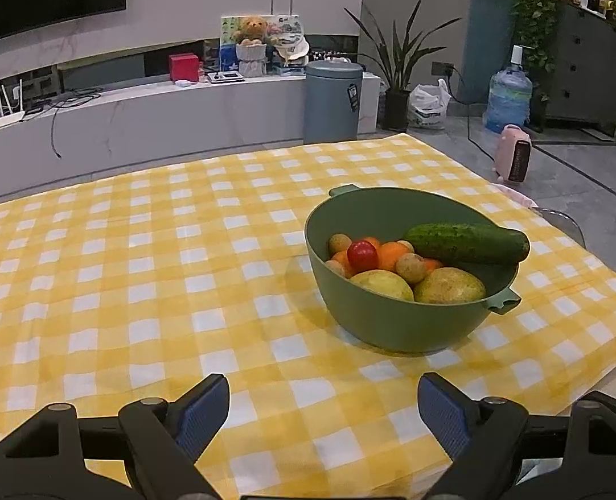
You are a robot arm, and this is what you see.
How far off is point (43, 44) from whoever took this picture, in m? About 1.49 meters
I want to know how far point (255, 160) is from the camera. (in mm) About 717 millimeters
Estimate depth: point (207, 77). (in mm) About 1829 millimeters
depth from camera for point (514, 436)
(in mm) About 75 millimeters
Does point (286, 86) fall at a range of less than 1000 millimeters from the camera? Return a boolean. False
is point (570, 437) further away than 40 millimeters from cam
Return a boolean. True
